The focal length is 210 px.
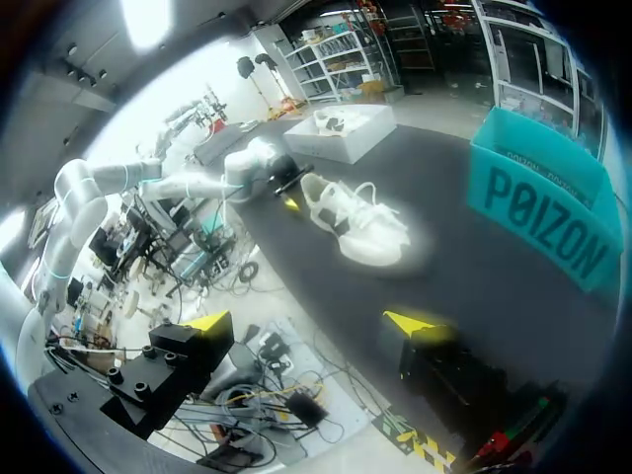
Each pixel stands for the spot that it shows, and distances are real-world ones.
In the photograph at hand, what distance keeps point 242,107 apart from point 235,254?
370.7 centimetres

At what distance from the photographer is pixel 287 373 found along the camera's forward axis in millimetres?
913

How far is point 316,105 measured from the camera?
411.9 centimetres

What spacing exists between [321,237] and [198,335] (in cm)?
44.0

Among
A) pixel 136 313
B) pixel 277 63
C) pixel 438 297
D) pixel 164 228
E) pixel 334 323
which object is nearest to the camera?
pixel 438 297

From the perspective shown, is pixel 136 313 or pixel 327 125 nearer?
pixel 327 125

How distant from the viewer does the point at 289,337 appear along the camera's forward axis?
1056 mm

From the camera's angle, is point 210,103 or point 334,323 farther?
point 210,103

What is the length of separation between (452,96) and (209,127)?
456.0cm

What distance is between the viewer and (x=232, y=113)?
147.74 inches

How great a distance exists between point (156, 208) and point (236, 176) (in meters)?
1.735

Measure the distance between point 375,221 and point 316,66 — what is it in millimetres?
5168

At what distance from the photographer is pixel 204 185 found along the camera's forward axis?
668 mm

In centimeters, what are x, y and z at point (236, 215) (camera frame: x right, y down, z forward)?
(-85.5, -27.6, 233.6)

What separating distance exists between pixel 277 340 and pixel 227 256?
117.3 cm

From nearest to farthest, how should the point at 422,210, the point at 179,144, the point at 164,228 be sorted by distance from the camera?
1. the point at 422,210
2. the point at 164,228
3. the point at 179,144

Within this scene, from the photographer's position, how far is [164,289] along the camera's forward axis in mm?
2154

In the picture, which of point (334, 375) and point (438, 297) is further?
point (334, 375)

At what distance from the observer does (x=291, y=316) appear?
4.062 ft

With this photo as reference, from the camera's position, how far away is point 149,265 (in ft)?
9.134

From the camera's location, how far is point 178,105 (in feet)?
3.706

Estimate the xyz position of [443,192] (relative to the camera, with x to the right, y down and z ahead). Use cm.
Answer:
(32.2, -11.3, 41.5)

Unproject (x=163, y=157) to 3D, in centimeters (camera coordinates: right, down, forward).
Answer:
(-122.6, -68.7, 134.0)
